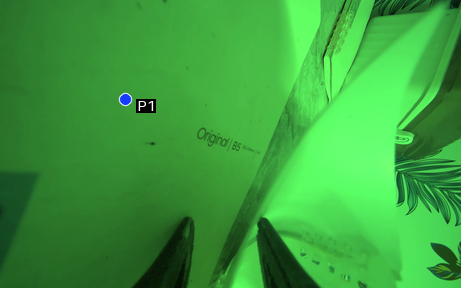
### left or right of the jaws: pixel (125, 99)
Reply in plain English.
In this image, pixel (125, 99) sits on the gripper's left.

